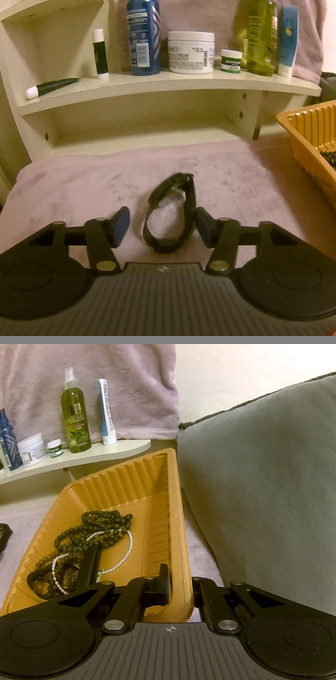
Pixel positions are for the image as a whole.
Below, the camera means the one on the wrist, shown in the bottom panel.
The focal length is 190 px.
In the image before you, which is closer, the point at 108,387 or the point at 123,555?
the point at 123,555

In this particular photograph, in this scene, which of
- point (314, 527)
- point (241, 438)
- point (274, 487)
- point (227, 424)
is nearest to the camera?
point (314, 527)

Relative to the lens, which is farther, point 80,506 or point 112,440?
point 112,440

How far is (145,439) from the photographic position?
37.2 centimetres

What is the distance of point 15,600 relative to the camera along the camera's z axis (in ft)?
0.43

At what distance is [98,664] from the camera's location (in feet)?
0.11

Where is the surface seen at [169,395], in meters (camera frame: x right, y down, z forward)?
(0.003, -0.234, 0.333)

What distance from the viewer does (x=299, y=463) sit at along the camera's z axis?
5.38 inches

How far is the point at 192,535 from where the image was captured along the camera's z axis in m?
0.28

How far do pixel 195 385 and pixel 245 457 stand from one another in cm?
28.4

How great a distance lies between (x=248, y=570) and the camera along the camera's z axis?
0.621 ft

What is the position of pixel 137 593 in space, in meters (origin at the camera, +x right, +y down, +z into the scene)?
(-0.013, 0.036, 0.078)

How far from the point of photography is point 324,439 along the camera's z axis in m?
0.12

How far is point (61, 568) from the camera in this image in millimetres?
197

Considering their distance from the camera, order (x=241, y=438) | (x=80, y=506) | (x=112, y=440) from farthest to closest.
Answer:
(x=112, y=440)
(x=80, y=506)
(x=241, y=438)

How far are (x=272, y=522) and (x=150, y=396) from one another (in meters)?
0.32

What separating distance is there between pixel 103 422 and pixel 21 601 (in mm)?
321

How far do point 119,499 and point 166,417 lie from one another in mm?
197

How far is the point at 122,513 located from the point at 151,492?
5.5cm

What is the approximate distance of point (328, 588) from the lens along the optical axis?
117mm

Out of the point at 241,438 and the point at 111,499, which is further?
the point at 111,499

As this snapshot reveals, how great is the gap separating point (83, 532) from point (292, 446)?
0.28 metres

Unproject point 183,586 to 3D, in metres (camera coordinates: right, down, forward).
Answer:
(0.008, 0.039, 0.095)
